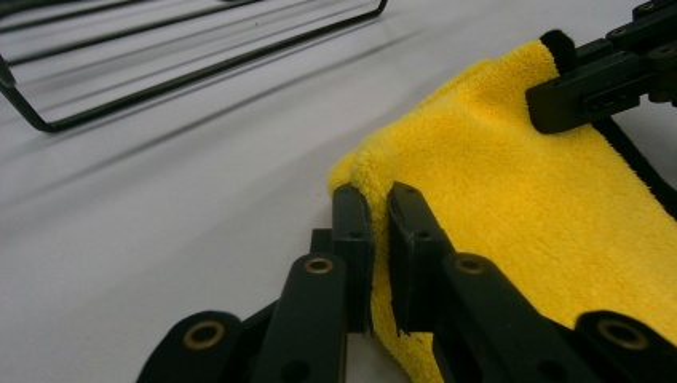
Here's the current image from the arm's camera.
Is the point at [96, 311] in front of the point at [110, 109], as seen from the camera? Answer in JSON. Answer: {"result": true}
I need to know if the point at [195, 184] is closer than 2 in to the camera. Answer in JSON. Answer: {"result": false}
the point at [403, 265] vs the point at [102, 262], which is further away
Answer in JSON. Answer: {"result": "point at [102, 262]"}
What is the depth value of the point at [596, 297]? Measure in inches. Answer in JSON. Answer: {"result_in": 4.6}
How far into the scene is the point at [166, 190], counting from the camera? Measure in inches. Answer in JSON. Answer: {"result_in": 5.3}
